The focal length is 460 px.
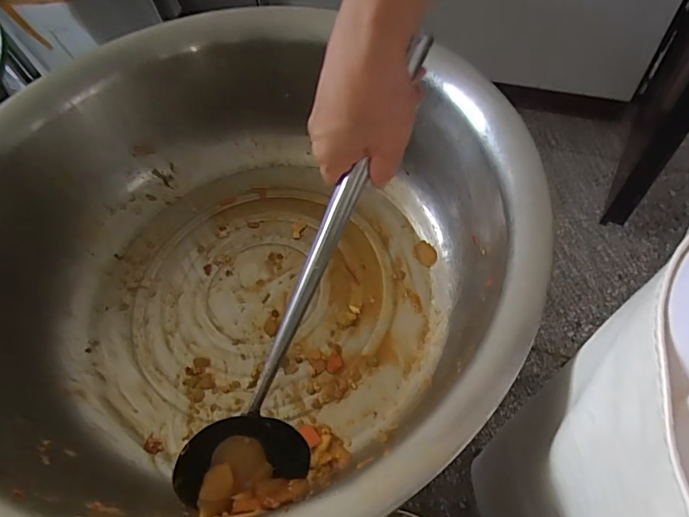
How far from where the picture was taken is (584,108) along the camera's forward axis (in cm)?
181.7

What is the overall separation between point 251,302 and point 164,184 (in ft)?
1.014

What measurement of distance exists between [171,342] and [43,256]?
0.234 metres

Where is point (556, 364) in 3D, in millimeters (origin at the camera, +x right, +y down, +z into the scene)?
(629, 315, 1305)

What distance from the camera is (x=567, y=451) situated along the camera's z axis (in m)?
0.350

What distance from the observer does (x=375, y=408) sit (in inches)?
24.71

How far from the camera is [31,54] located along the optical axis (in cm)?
181.7

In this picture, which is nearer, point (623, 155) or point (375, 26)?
point (375, 26)

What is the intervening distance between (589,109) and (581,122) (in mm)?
60

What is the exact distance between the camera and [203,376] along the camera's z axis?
692 millimetres

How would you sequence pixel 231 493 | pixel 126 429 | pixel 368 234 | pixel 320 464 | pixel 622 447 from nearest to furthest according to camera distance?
pixel 622 447 < pixel 231 493 < pixel 320 464 < pixel 126 429 < pixel 368 234

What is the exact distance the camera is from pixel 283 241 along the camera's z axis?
2.677 ft

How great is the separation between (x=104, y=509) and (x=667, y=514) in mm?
493

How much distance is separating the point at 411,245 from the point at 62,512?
57.5 centimetres

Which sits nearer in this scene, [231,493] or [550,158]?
[231,493]

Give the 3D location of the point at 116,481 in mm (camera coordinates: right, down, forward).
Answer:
(-280, 277, 568)

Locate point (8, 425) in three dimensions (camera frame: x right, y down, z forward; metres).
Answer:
(-0.406, 0.204, 0.568)

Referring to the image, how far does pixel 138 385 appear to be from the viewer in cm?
69.5

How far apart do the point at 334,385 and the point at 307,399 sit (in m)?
0.044

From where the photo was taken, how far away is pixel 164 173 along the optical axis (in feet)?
2.874

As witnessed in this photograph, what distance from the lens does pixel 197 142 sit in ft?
2.856

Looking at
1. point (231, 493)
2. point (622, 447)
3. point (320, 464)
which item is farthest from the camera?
point (320, 464)

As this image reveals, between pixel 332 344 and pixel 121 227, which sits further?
pixel 121 227
